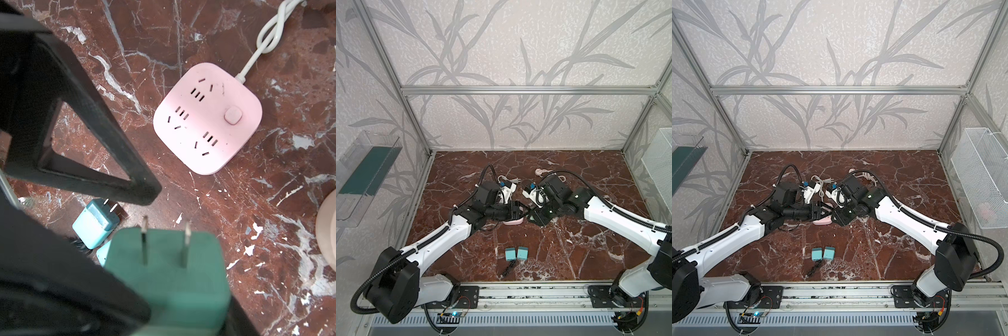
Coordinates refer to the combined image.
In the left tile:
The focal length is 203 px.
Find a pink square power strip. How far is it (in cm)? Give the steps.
Pixel: (208, 117)
Opposite edges: (174, 154), (239, 81)
Size in the image = sqrt((239 - 174)**2 + (154 - 81)**2) = 98 px
Real size ~ 10.0 cm
Depth = focal length * real size / size in the image = 203 * 10.0 / 98 = 20.7 cm
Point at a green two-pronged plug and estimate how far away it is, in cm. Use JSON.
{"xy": [169, 280], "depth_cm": 6.2}
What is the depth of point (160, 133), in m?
0.23
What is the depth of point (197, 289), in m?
0.06
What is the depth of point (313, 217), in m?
0.21
